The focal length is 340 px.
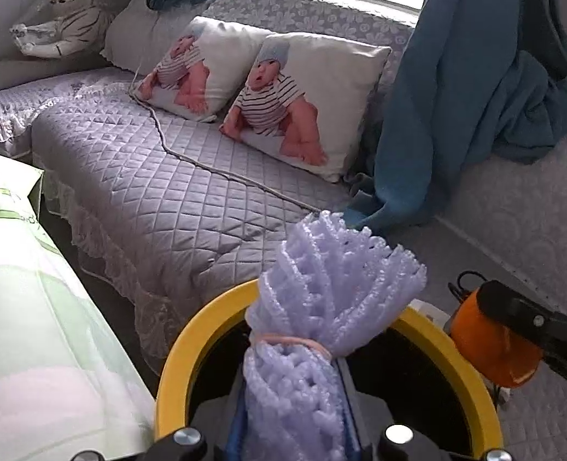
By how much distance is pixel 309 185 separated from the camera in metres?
0.73

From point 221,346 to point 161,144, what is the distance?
636 mm

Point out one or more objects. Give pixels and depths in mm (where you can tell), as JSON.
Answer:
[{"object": "quilted grey sofa", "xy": [159, 203], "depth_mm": 526}, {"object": "purple foam net", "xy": [318, 345]}, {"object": "yellow-rimmed bin", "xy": [176, 361], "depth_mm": 188}]

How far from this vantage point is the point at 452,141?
68.0 centimetres

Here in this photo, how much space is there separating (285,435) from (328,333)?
41 mm

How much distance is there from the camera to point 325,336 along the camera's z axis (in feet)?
0.35

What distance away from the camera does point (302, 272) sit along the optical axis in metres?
0.13

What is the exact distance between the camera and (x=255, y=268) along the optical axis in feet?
1.49

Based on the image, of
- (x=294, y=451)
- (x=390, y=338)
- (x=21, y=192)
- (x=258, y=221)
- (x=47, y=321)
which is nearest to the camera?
(x=294, y=451)

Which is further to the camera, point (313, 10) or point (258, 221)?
point (313, 10)

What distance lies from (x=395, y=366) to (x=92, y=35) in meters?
2.08

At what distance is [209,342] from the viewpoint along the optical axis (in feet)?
0.70

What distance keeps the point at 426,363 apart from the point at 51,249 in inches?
17.21

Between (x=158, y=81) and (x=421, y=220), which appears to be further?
(x=158, y=81)

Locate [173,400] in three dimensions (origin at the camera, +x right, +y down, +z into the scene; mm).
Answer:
(-64, 94, 167)

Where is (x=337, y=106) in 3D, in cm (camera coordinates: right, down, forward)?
(12.5, -29.9, 76.2)

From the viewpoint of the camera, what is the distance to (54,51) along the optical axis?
1.29 m

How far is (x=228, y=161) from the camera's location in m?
0.73
